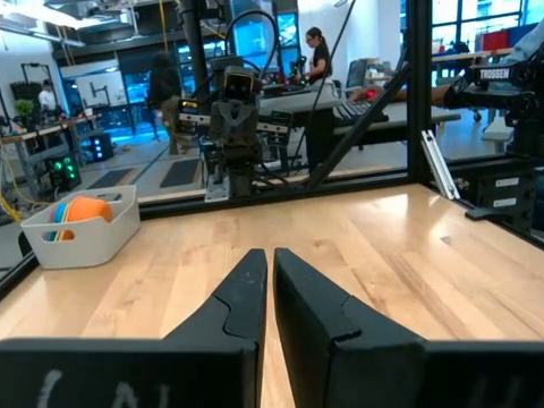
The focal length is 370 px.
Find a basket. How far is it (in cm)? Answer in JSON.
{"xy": [86, 251], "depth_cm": 58.4}
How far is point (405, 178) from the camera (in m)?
0.748
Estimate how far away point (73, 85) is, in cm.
509.9
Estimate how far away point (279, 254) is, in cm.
10.4
